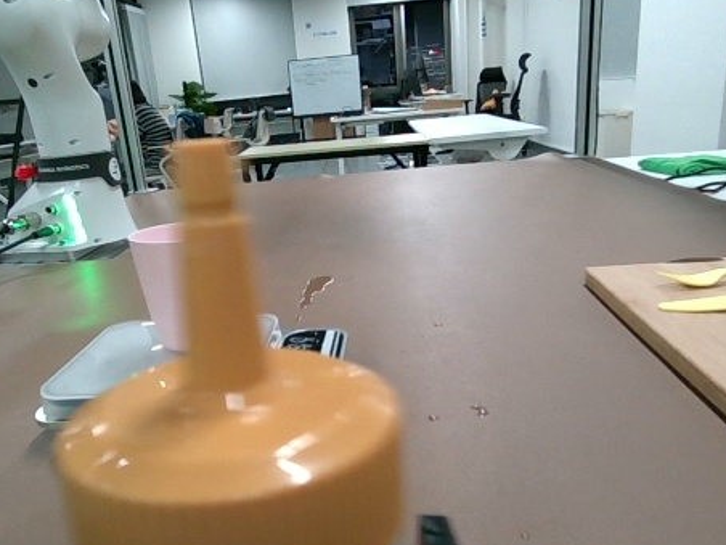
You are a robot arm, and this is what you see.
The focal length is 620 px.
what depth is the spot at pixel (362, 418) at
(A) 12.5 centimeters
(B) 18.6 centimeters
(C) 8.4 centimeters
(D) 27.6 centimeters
(C) 8.4 centimeters
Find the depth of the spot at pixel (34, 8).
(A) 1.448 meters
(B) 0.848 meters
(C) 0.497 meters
(B) 0.848 meters
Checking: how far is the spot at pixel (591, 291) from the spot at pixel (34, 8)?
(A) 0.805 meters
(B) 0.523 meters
(A) 0.805 meters
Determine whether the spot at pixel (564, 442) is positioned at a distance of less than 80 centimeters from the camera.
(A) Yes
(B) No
(A) Yes
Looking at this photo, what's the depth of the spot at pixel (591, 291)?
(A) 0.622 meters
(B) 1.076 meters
(A) 0.622 meters
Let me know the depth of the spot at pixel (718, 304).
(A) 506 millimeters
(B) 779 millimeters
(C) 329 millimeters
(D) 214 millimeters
(A) 506 millimeters
